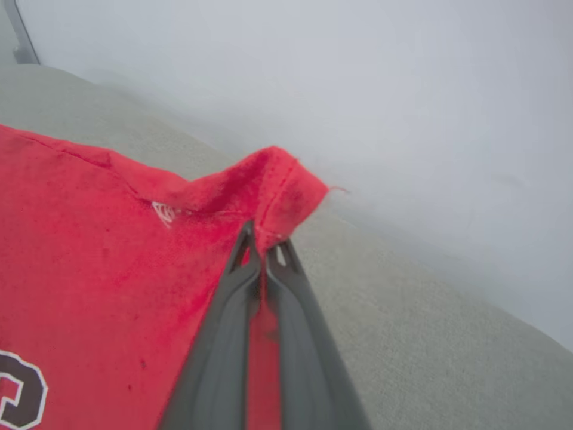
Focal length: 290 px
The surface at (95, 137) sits 42 cm from the camera.
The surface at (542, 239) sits 45 cm from the camera.
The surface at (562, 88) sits 34 cm from the camera.
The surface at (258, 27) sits 46 cm from the camera.
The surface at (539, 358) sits 33 cm from the camera.
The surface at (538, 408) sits 29 cm from the camera.
